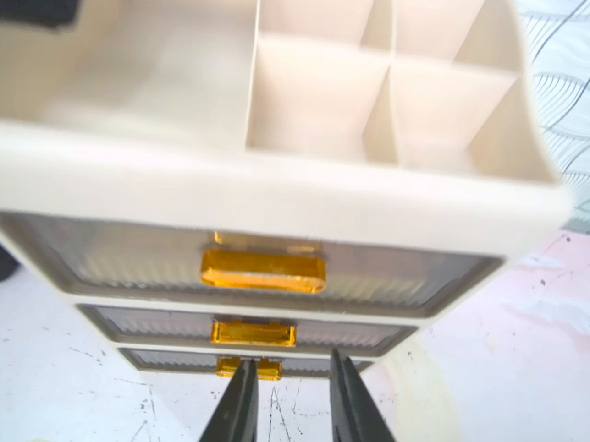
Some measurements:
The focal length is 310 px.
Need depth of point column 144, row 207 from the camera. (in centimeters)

9.8 cm.

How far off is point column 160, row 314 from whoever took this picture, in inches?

6.8 in.

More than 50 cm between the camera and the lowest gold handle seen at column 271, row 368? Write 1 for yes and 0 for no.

0

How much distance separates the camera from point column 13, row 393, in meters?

0.258 m.

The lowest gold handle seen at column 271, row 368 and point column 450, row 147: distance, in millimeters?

187 mm.

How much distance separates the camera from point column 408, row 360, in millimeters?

326 mm.

